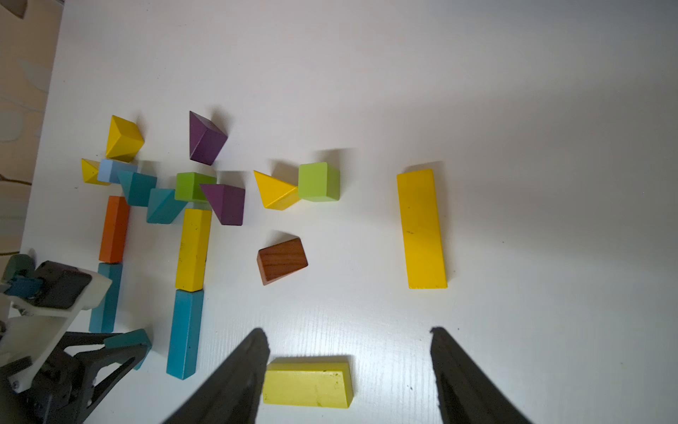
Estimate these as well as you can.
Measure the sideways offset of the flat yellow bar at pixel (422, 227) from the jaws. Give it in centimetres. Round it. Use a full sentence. The left/right gap between the gripper fingers and the flat yellow bar at pixel (422, 227) measures 6 centimetres to the right.
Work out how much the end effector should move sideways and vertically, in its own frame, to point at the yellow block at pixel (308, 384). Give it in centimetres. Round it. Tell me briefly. Shift 3 centimetres to the left and 14 centimetres down.
